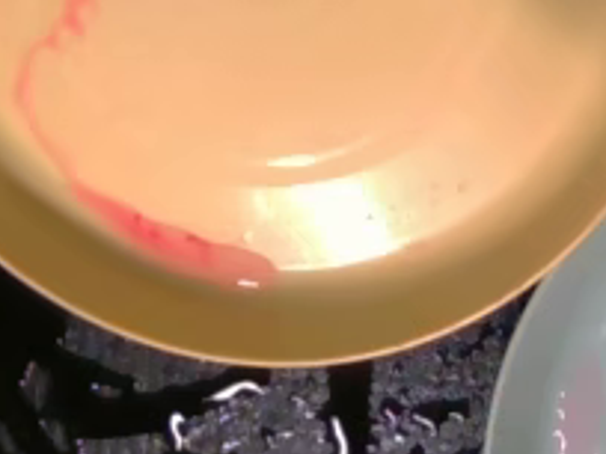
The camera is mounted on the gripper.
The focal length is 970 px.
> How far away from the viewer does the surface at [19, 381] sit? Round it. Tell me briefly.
It's about 10 inches away.
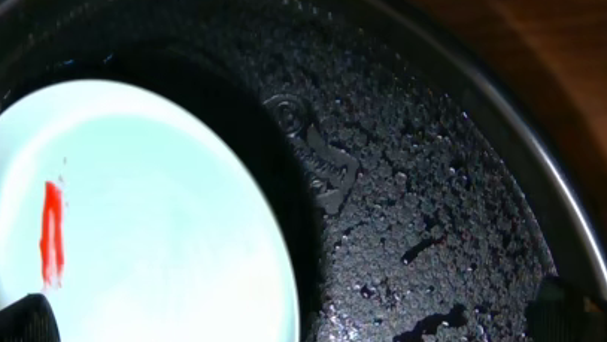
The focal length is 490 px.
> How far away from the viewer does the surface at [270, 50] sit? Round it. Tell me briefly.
It's about 8 inches away.
